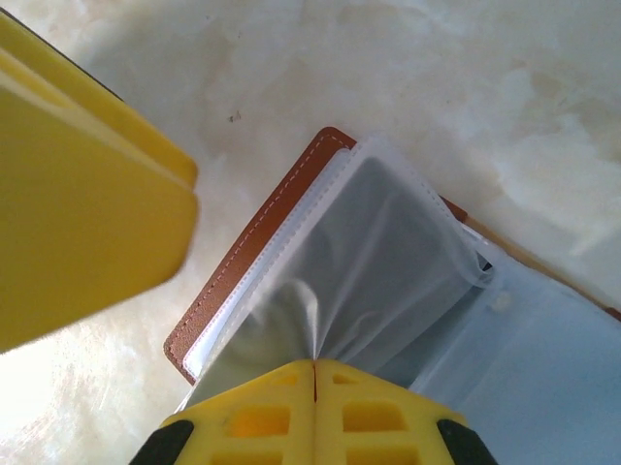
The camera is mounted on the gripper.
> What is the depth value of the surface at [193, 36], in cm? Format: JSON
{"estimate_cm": 17.1}
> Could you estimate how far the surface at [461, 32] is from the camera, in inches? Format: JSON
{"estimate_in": 5.2}
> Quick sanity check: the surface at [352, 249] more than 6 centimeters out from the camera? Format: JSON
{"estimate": true}
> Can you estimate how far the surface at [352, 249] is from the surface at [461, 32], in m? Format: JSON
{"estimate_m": 0.088}
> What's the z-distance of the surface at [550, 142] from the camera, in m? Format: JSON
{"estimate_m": 0.118}
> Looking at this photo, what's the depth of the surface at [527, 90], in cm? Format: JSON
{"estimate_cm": 12.3}
